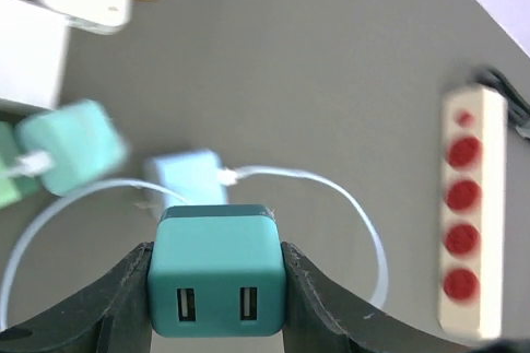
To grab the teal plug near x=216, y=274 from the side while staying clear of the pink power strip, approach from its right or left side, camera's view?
left
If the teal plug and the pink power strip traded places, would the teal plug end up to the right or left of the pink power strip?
right
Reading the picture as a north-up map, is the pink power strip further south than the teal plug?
no
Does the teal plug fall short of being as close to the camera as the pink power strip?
no
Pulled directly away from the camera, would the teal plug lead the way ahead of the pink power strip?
no
